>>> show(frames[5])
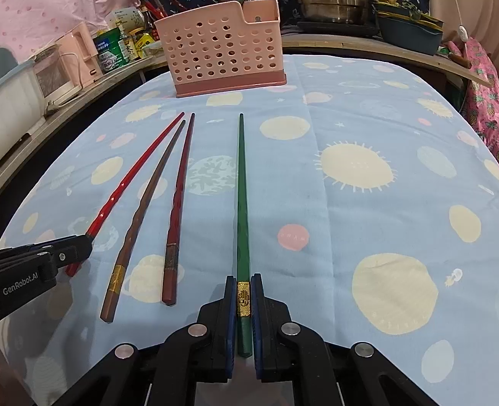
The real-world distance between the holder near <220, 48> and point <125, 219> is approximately 277 mm.
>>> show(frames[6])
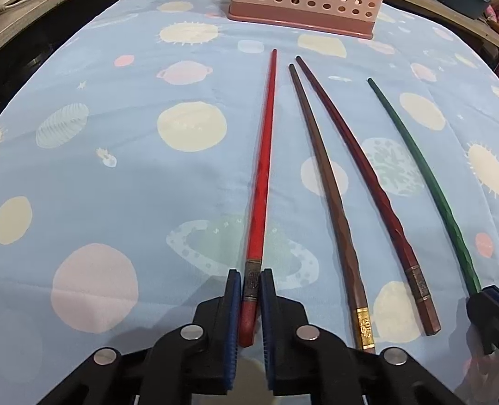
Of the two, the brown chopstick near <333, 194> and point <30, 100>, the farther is point <30, 100>.
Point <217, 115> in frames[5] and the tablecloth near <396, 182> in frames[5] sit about 210 mm from each other.
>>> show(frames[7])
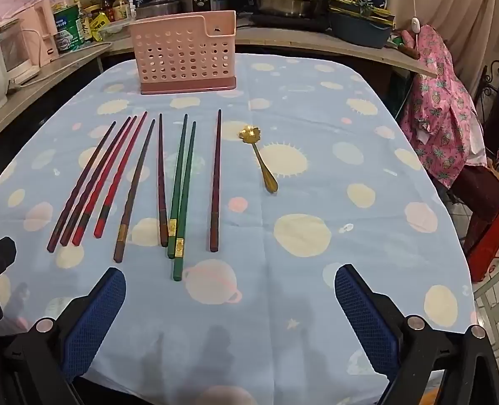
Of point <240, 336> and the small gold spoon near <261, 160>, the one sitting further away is the small gold spoon near <261, 160>.
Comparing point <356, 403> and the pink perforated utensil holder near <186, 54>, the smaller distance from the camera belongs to point <356, 403>.
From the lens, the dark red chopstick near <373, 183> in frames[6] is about 162 mm away.
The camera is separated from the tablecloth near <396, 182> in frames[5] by 162 mm.
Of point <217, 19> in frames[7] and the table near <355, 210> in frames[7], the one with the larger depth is point <217, 19> in frames[7].
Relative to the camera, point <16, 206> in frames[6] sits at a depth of 137 mm.
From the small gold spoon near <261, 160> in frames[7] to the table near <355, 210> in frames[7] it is 124 mm.
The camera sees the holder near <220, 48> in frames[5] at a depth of 296 mm.
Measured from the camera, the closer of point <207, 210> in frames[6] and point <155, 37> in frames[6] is point <207, 210> in frames[6].
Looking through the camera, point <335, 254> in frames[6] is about 139 mm away.
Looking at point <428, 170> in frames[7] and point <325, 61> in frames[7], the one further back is point <428, 170> in frames[7].
